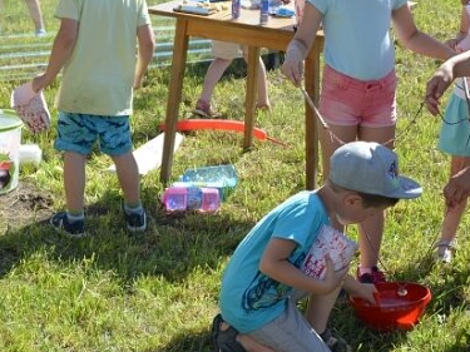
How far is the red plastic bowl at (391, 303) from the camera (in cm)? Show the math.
Endpoints: (350, 301), (430, 301)
Actual size ≈ 31.6 cm
Size in pixels = 430 - 350 = 80 px
Focal length ≈ 1070 px
Depth = focal length · actual size / size in pixels = 1070 · 31.6 / 80 = 422.6 cm
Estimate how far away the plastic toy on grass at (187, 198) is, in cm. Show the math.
Endpoints: (161, 198), (221, 198)
Actual size ≈ 31.0 cm
Size in pixels = 221 - 161 = 60 px
Depth = focal length · actual size / size in pixels = 1070 · 31.0 / 60 = 552.8 cm
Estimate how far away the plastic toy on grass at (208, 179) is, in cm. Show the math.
Endpoints: (186, 170), (235, 189)
Actual size ≈ 28.7 cm
Size in pixels = √((235 - 186)² + (189 - 170)²) = 53 px
Depth = focal length · actual size / size in pixels = 1070 · 28.7 / 53 = 579.4 cm
